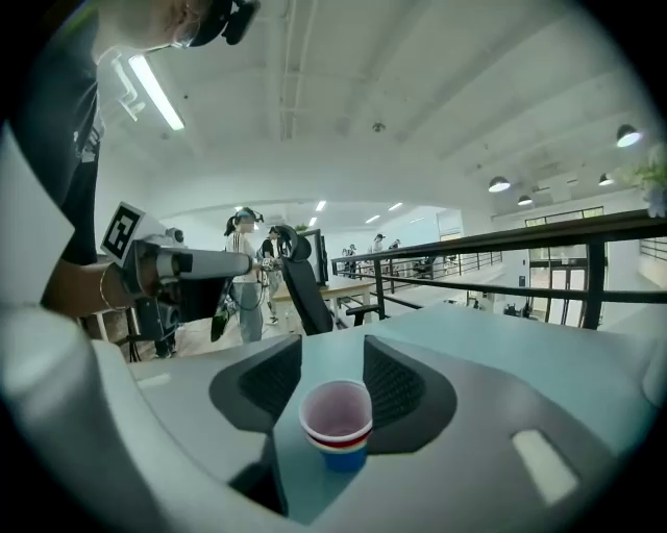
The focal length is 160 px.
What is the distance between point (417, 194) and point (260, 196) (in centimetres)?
356.5

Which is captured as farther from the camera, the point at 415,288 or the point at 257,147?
the point at 415,288

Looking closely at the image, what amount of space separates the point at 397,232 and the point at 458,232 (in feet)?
6.900

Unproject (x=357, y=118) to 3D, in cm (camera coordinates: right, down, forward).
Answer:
(46.5, -275.0, 236.9)

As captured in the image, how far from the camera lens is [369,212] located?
5.372m

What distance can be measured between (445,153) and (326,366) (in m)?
5.321

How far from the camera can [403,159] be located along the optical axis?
10.655ft

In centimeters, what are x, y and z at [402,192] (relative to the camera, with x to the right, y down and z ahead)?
(162.8, -165.7, 336.7)

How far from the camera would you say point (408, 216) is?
5340 millimetres

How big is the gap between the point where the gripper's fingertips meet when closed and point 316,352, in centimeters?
32.7

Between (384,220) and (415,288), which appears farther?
(384,220)

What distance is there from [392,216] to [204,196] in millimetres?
5462

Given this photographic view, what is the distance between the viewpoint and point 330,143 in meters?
2.794

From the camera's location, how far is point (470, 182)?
154.78 inches

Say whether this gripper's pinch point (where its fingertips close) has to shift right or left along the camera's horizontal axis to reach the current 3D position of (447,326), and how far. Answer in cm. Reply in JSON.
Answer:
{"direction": "right", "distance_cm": 35.4}

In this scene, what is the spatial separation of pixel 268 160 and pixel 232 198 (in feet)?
3.167

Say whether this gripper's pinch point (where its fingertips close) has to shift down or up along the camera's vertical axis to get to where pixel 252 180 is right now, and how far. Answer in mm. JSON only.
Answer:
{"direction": "up", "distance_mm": 1560}

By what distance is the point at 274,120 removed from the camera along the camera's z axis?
2066 mm

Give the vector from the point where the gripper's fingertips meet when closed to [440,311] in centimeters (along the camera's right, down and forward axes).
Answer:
(41.4, 13.6, 41.5)

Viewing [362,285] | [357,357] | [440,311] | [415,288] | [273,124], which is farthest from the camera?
[415,288]

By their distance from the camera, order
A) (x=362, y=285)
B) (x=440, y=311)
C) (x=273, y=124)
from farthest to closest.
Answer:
(x=273, y=124) → (x=362, y=285) → (x=440, y=311)

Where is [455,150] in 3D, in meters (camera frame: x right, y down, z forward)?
(3.265, -2.994, 3.048)

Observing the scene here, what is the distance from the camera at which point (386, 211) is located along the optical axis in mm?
5387

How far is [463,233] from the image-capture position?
413.5 cm

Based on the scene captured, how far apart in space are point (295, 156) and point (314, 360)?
333.4 centimetres

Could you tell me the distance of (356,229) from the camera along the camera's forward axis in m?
5.469

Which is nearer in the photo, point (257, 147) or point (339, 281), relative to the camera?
point (339, 281)
